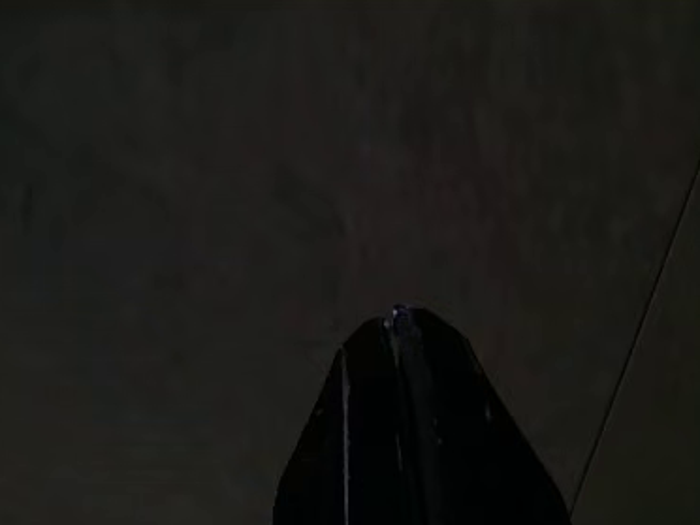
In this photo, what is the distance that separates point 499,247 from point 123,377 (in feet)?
0.766

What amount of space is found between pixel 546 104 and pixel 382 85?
69 mm

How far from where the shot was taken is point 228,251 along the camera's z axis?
370 mm

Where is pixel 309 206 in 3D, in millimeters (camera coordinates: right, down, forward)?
(-19, -27, 350)

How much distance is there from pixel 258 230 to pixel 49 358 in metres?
0.165

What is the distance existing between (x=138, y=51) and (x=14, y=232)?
12.7 cm

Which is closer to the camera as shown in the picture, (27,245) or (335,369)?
(335,369)

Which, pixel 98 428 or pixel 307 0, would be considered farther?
pixel 98 428

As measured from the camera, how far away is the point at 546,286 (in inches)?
15.62

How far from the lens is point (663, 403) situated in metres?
0.481

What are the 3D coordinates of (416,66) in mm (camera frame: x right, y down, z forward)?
(26, -78, 295)

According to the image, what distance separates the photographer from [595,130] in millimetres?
321

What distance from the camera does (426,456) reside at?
0.075 meters

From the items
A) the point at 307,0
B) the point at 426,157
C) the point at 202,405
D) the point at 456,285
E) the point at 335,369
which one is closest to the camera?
the point at 335,369

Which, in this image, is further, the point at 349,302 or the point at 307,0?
the point at 349,302

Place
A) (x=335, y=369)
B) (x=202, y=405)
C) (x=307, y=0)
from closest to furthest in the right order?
(x=335, y=369)
(x=307, y=0)
(x=202, y=405)

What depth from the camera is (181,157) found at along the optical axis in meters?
0.326

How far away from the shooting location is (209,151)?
1.065 feet

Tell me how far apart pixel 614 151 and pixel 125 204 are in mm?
221

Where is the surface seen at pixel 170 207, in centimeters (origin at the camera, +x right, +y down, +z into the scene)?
(-8.4, -2.6, 34.8)

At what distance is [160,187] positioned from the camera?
0.339 meters

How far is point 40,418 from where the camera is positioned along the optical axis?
484mm

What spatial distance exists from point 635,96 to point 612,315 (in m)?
0.146
